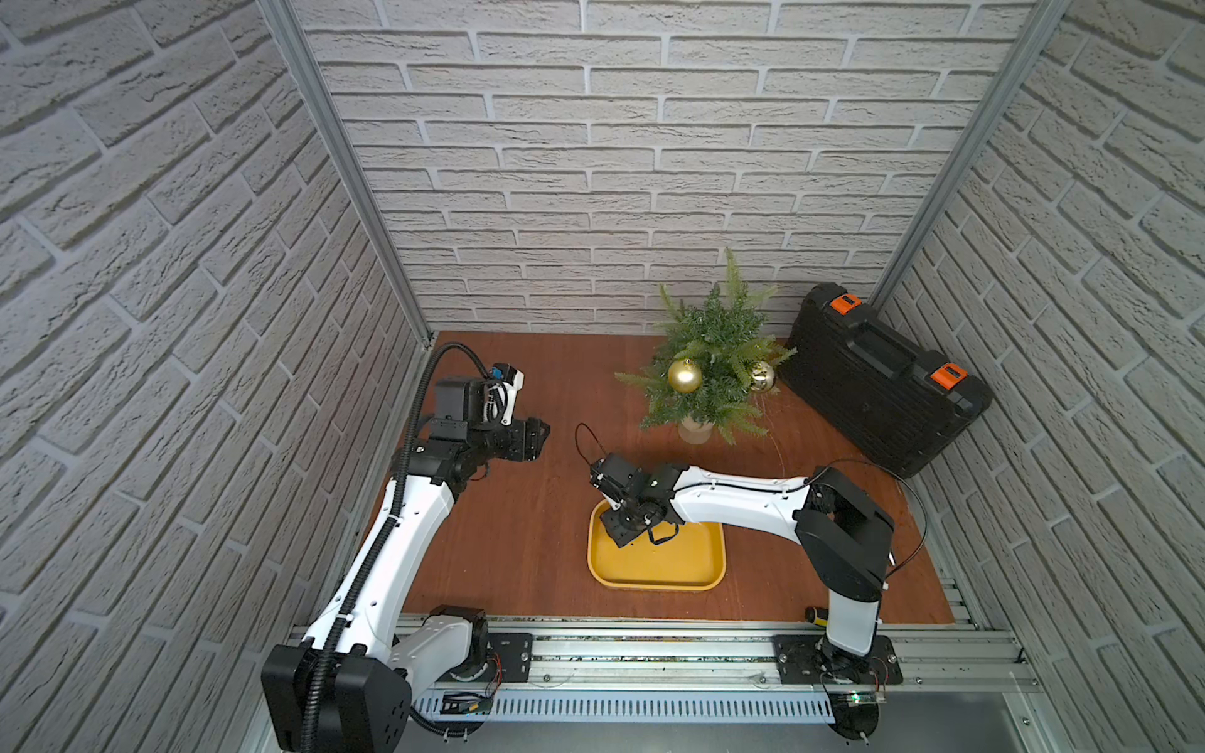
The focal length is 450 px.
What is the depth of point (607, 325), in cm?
124.7
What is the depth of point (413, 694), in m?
0.451
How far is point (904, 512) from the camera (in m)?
0.926
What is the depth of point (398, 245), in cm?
105.6
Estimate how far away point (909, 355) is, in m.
0.833
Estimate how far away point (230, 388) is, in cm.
64.0
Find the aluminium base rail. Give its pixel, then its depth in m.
(515, 658), 0.750 m
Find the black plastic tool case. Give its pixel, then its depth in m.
(897, 403), 0.863 m
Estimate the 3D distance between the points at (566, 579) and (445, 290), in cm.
76.1
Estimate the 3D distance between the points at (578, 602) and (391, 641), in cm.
44.0
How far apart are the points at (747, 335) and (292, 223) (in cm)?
78.9
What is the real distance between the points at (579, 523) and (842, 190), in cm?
88.3
